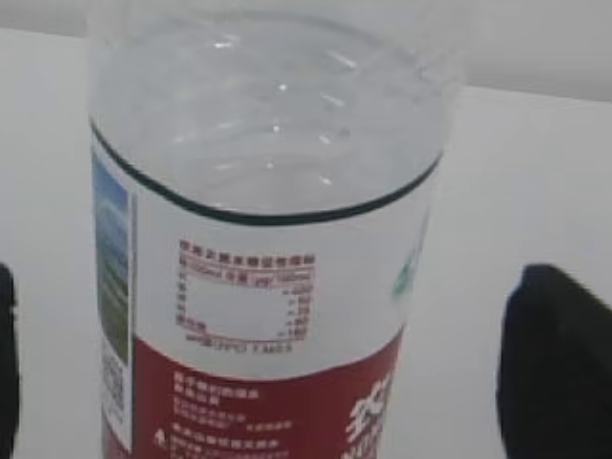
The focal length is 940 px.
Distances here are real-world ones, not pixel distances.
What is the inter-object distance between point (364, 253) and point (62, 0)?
30.8 cm

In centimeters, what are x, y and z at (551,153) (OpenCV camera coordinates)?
(9.7, -3.0, 37.6)

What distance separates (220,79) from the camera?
0.142 m

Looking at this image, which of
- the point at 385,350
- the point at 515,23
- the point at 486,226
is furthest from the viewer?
the point at 515,23

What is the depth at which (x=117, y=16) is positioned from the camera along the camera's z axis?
0.420 m

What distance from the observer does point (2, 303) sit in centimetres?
11.3

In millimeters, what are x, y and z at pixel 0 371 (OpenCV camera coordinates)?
(-36, 17, 113)

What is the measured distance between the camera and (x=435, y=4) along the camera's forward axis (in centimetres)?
40.6

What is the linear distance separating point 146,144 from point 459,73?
11.92 inches

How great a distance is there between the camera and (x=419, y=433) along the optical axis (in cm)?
26.9

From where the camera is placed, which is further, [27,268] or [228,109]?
[27,268]

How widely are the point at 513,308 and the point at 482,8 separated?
1.023 feet

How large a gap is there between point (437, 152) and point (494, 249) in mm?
56

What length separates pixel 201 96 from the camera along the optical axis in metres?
0.141

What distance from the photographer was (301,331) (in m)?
0.161

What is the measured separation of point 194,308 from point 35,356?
0.132m

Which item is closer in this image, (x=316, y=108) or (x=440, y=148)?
(x=316, y=108)

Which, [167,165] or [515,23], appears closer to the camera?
[167,165]

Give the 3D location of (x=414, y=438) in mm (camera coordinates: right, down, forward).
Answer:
(29, 56, 268)

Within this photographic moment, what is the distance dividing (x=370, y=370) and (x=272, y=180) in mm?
52

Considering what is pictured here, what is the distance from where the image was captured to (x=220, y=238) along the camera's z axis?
14.7cm

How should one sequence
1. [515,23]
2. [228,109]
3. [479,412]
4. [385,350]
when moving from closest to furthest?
[228,109] < [385,350] < [479,412] < [515,23]

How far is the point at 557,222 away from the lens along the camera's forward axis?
1.124 feet
